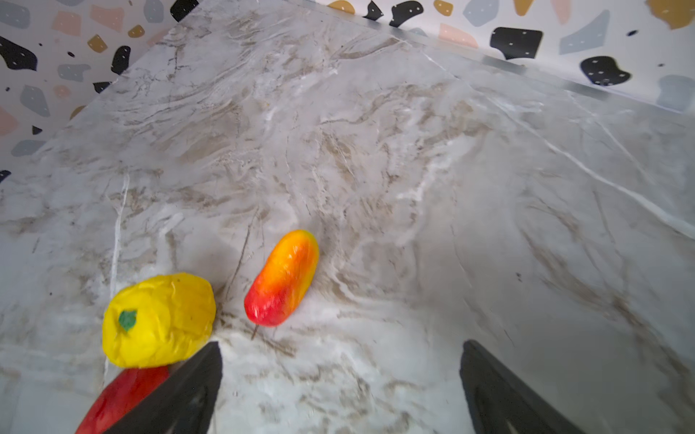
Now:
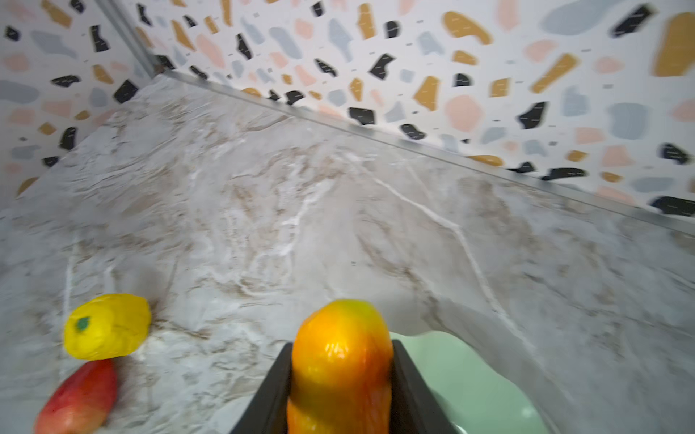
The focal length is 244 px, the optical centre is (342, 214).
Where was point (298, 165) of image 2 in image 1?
[417, 111]
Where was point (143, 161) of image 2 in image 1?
[205, 91]
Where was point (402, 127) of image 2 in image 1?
[585, 63]
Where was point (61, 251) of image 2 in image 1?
[110, 198]
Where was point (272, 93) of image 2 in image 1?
[371, 8]
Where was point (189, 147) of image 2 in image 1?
[263, 76]
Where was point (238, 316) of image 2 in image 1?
[336, 329]
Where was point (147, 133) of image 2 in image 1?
[209, 56]
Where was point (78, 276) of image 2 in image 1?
[128, 235]
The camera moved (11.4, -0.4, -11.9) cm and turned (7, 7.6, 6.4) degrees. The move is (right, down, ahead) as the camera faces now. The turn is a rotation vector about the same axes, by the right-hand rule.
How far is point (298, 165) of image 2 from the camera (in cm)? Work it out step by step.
Match in image 1: (417, 111)
Lens distortion: small
With the camera's turn undone = (417, 111) rotated by (-7, -7.6, -6.4) degrees = (371, 141)
Shift in x = 371 - 298 = 73 px
Pixels from centre = 371 - 342 = 29 px
Depth = (focal length * move right - pixels from centre * move ahead) / shift = (244 * 11.4 - 29 * (-11.9)) / 73 = (2781.6 - (-345.1)) / 73 = 3126.7 / 73 = 42.8 cm
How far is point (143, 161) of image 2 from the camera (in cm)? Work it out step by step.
Match in image 1: (205, 91)
Lens distortion: small, but non-square pixels can throw off triangulation
Depth ~ 43.9 cm
